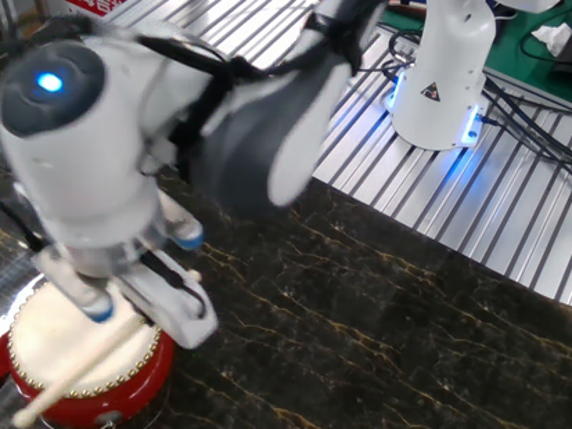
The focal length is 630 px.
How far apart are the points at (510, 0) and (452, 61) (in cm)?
14.2
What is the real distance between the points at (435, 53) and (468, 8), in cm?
8.2
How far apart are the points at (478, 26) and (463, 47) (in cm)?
3.7
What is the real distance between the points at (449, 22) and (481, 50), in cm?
7.3
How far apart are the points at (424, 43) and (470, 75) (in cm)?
9.1
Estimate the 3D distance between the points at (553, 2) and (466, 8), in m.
0.137
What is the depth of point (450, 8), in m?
0.940
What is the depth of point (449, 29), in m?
0.953
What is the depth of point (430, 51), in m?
1.002
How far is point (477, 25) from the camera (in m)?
0.955
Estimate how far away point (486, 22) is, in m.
0.964
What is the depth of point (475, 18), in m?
0.956
